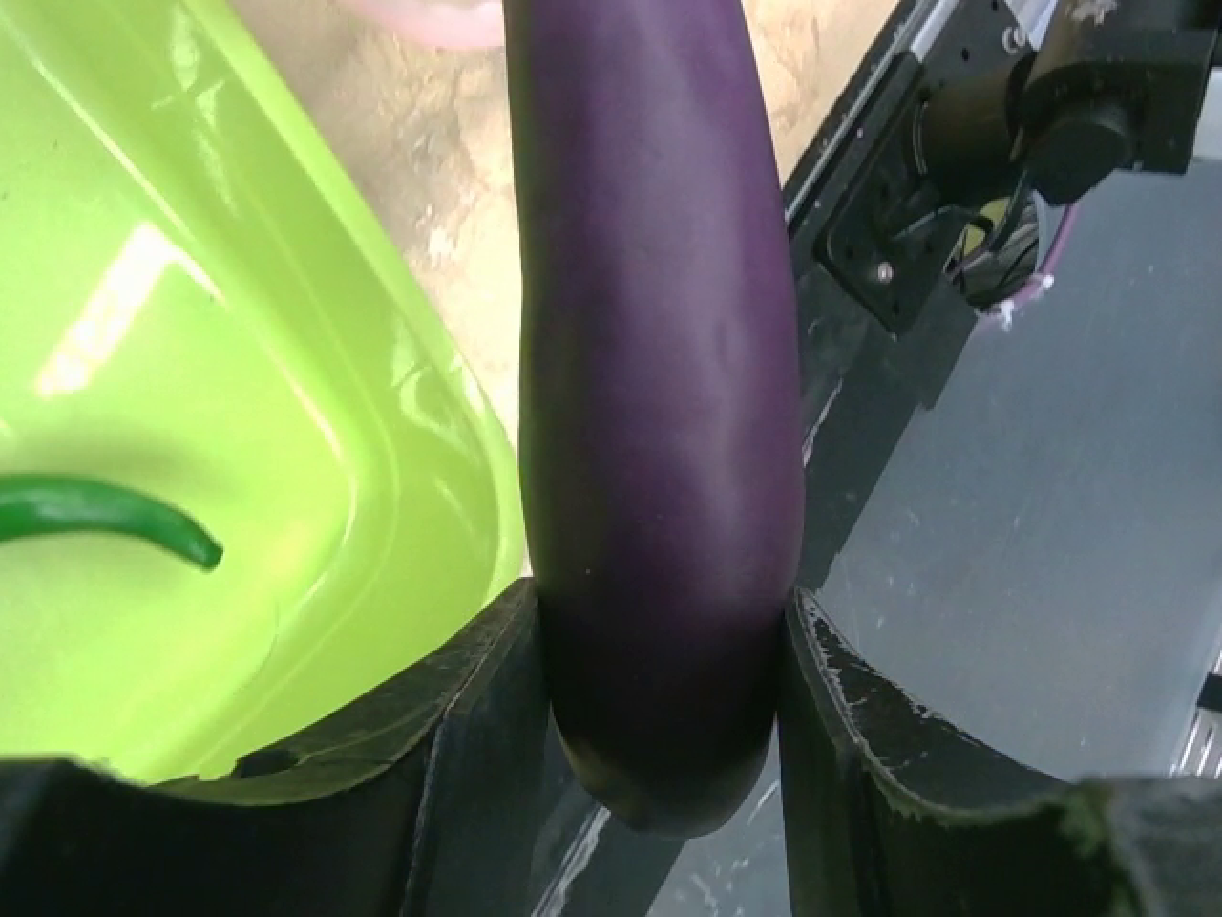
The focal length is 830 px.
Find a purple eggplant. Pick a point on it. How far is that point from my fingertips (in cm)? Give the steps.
Where the fingertips would meet: at (668, 599), depth ≈ 14.8 cm
Purple eggplant: at (655, 363), depth ≈ 11.4 cm
Ahead = object depth - fingertip depth = 11.4 - 14.8 = -3.4 cm
Right of the fingertips ≈ 0.0 cm
Down from the fingertips ≈ -3.8 cm
Straight-line distance = √(ahead² + right² + down²) = √((-3.4)² + 0.0² + (-3.8)²) = 5.1 cm
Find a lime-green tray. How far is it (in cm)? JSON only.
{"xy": [174, 285], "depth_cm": 25.1}
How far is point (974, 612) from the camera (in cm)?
47.1
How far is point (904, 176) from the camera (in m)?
0.41
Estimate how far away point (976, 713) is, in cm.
47.8
